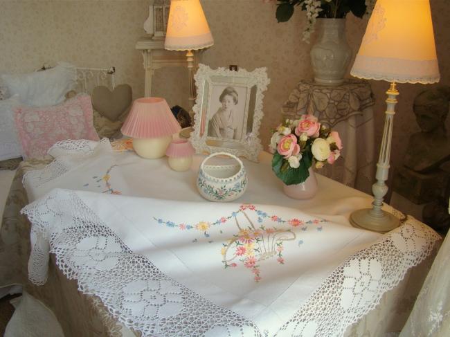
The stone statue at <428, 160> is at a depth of 238 centimetres.
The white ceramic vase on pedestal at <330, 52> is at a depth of 253 centimetres.
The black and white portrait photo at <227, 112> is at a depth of 215 centimetres.
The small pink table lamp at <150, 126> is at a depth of 212 centimetres.
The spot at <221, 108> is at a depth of 215 centimetres.
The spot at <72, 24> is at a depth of 363 centimetres.
